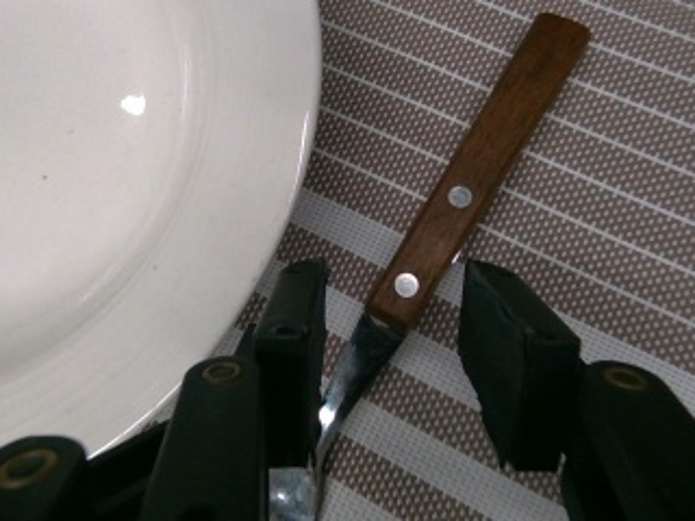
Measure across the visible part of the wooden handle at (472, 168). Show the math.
Real span: about 1.4 cm
Endpoints: (454, 157), (499, 184)
Apparent span = sqrt((499 - 454)^2 + (184 - 157)^2) = 52 px
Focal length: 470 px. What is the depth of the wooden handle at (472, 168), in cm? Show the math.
Depth = focal length * real span / apparent span = 470 * 1.4 / 52 = 12.7 cm
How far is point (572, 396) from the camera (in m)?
0.070
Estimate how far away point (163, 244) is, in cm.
11.6
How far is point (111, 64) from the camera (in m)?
0.147
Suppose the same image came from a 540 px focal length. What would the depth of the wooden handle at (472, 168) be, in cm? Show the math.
Depth = focal length * real span / apparent span = 540 * 1.4 / 52 = 14.5 cm
